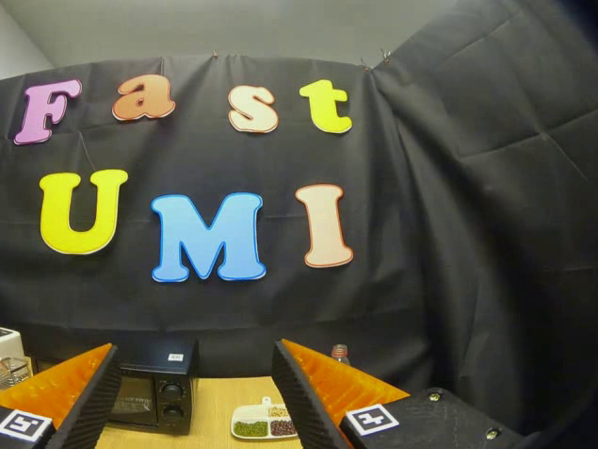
the surface at column 94, row 273 z-depth (centimetres):
73.1
farthest of the surface at column 429, row 308 and the surface at column 249, row 7:
surface at column 249, row 7
foreground pick, the surface at column 273, row 340 vs the surface at column 6, row 353:
surface at column 6, row 353
real distance the surface at column 5, row 88 to the surface at column 94, row 273 (centimetres):
104.1
the surface at column 230, row 142 camera depth (centimetres):
95.7
the surface at column 5, row 88 camera range (centimetres):
68.5
the surface at column 273, row 340 distance from the surface at column 230, row 142 (centimetres):
72.6
